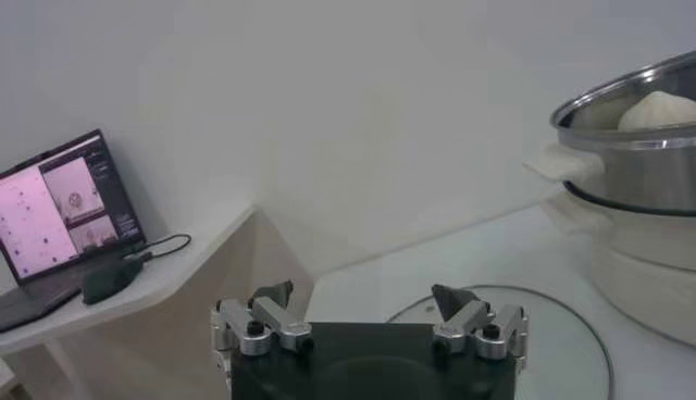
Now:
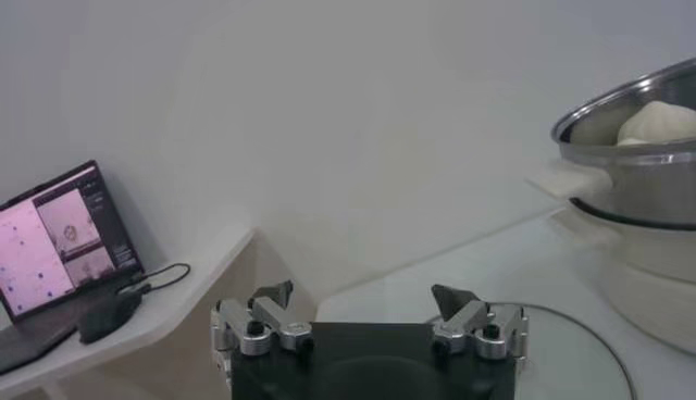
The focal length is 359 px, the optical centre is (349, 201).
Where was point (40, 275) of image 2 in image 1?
[45, 240]
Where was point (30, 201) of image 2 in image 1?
[37, 167]
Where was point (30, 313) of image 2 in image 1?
[36, 276]
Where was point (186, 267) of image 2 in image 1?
[187, 238]
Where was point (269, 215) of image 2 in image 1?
[270, 192]
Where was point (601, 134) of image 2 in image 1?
[602, 122]
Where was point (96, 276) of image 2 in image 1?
[99, 244]
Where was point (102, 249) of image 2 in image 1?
[106, 217]
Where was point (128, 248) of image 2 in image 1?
[131, 217]
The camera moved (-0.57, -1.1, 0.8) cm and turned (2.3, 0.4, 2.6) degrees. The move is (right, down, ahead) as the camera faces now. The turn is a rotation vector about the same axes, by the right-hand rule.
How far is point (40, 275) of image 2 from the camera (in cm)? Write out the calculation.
Match in image 1: (45, 240)
Lens distortion: small
With the camera's turn undone = (45, 240) rotated by (-2.3, -0.4, -2.6) degrees = (41, 269)
Parallax in y = 269 - 275 = -6 px, too small to triangulate
Depth by eye: about 78.2 cm
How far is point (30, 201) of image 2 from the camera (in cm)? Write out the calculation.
Match in image 1: (37, 167)
Lens distortion: small
With the camera's turn undone = (37, 167) rotated by (-2.3, -0.4, -2.6) degrees = (32, 196)
Parallax in y = 196 - 201 = -5 px, too small to triangulate
Depth by eye: about 75.8 cm
